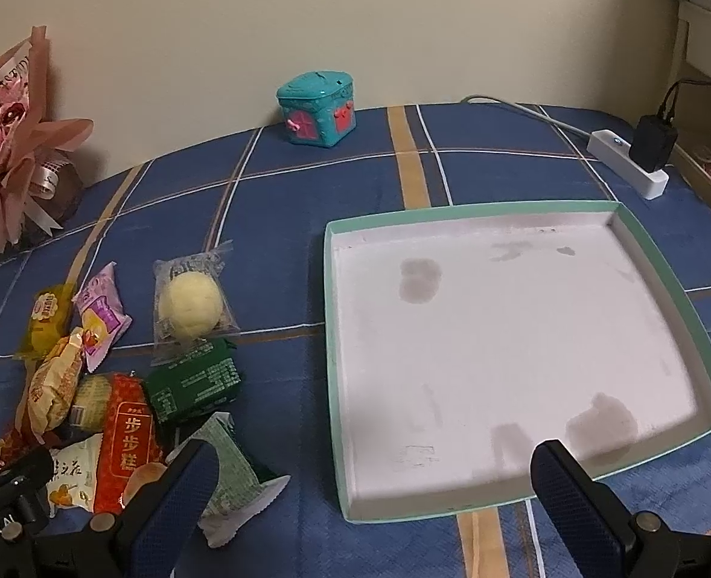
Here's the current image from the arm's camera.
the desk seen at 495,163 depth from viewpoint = 38.8 centimetres
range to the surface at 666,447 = 17.4 centimetres
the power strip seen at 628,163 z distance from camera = 35.0 centimetres
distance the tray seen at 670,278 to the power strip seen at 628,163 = 19.6 centimetres
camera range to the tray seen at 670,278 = 23.6 centimetres
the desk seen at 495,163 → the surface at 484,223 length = 12.3 centimetres
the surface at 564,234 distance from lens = 30.9 centimetres
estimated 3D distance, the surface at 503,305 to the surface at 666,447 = 17.0 centimetres
